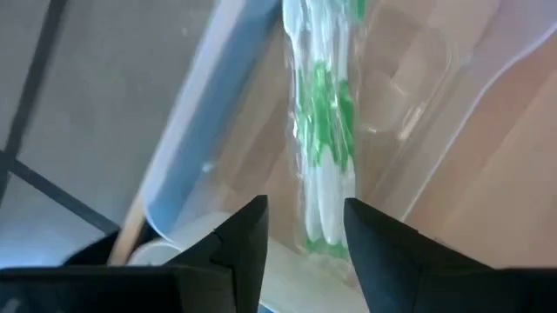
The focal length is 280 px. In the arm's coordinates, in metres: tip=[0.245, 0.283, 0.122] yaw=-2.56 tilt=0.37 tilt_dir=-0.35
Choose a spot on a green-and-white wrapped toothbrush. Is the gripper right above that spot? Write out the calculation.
Green-and-white wrapped toothbrush: pixel (324, 148)
Spot straight below the gripper: (321, 184)
Gap right in the image ≈ 0.001 m
Gap up in the image ≈ 0.022 m
Image right, in the arm's axes = (cos(yaw), sin(yaw)) = (cos(-2.56), sin(-2.56)) = (-0.836, -0.549)
Image up, in the arm's axes = (-sin(yaw), cos(yaw)) = (0.549, -0.836)
Move = gap right × image right + gap up × image up = 0.001 × (-0.836, -0.549) + 0.022 × (0.549, -0.836) = (0.011, -0.019) m
New position = tip + move = (0.245, 0.283) + (0.011, -0.019) = (0.256, 0.264) m
Length of the move = √(0.011² + (-0.019)²) = 0.022 m
Lined up (within 0.02 m)? 0.022 ≥ 0.02, so no
